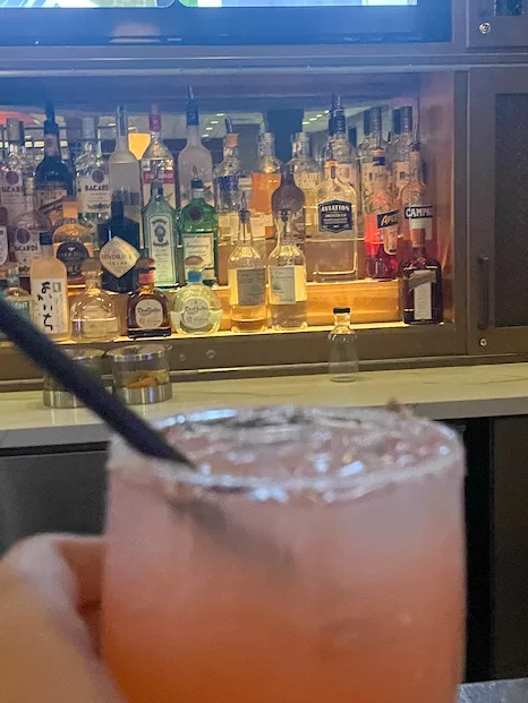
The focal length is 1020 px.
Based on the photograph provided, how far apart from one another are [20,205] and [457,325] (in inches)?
44.0

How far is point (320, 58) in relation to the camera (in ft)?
7.66

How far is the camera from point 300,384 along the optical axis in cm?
238

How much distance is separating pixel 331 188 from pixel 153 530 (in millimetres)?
2195

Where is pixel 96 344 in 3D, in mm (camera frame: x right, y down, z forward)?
(-394, -16, 2427)

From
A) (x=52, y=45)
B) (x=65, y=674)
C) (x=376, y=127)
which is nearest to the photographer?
(x=65, y=674)

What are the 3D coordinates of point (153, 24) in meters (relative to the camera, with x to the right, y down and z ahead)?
(-0.25, -0.73, 2.29)

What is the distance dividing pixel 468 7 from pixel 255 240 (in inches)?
29.8

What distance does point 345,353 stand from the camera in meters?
2.39

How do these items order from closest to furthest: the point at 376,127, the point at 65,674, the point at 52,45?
the point at 65,674
the point at 52,45
the point at 376,127

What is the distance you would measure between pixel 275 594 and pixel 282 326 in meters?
2.08

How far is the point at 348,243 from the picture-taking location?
8.66 ft

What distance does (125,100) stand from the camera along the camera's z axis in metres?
2.62

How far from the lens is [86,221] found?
257cm

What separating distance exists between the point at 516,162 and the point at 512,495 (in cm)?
82

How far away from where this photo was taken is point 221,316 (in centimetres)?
254

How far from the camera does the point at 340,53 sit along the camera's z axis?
2335 mm

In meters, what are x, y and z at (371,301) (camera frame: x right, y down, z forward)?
(0.28, -0.13, 2.61)

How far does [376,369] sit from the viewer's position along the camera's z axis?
8.03 ft

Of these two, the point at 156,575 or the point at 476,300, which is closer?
the point at 156,575

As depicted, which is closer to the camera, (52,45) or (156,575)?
(156,575)

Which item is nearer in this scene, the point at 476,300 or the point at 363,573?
the point at 363,573

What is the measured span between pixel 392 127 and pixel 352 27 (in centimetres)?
36
